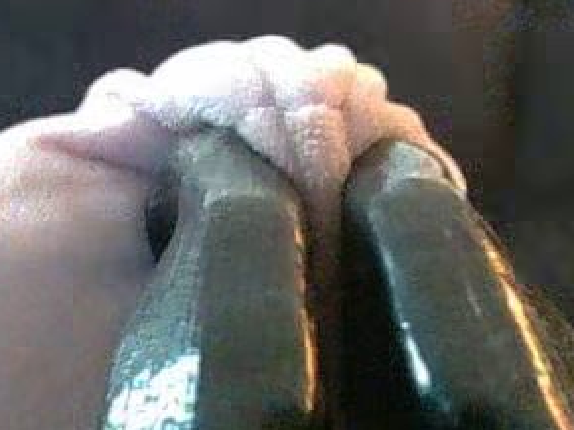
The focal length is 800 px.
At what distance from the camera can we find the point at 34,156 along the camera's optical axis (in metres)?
0.106

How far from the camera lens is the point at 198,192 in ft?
0.242

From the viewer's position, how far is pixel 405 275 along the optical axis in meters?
0.065

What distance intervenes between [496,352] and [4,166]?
72 millimetres

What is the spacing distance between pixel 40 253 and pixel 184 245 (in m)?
0.036

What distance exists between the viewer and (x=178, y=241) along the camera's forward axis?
69 millimetres

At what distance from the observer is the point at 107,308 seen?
94mm

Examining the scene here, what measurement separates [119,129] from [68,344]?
0.094 ft

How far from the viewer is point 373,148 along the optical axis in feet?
0.286

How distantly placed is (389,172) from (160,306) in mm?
27

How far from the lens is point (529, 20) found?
1.918 ft

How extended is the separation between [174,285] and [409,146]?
3.3 centimetres

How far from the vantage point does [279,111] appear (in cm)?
8.7

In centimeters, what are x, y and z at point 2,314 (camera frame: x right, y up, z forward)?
(-3.3, -1.2, 9.2)

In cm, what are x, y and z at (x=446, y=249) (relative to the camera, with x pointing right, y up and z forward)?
(1.3, -0.3, 6.7)

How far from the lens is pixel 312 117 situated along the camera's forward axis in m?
0.086

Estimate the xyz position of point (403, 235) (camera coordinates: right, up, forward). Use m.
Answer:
(0.009, -0.002, 0.068)
